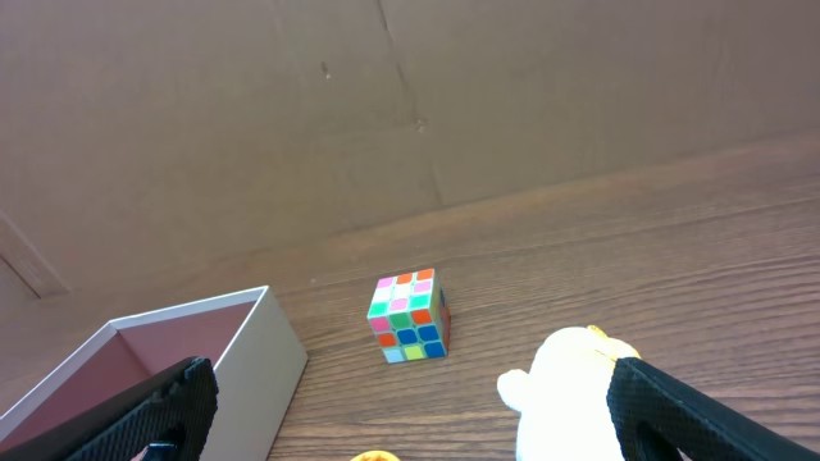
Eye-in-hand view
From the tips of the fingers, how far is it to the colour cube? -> The distance from the fingertips to the colour cube is 25.0 centimeters.
